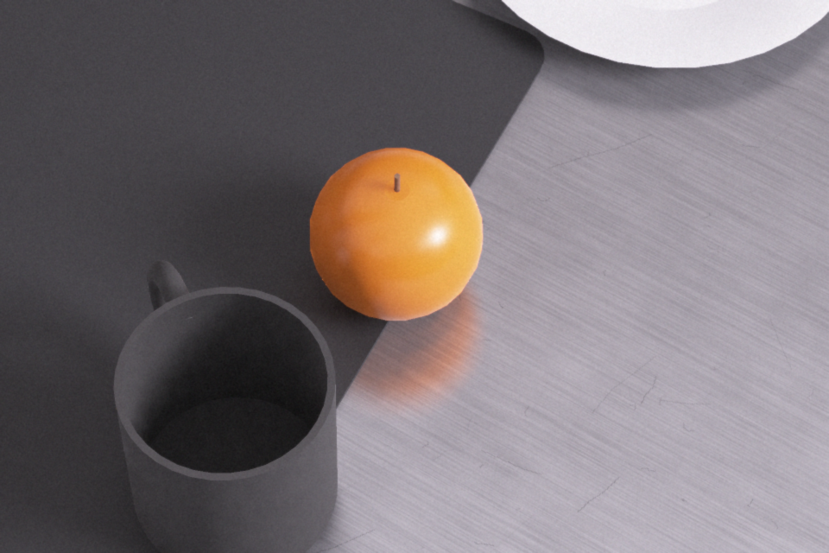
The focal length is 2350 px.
Depth reading at the mug at <227, 416>?
97.4 centimeters
is the camera less than 200 centimeters away from the point at <759, 20>
Answer yes or no.
yes
does the point at <151, 476> sit further than 50 centimeters away from the lens
Answer yes or no.
yes
What's the range from the camera to the point at <600, 53>?
106.2 centimeters
Camera-to-point at <174, 276> range?
92.4 centimeters
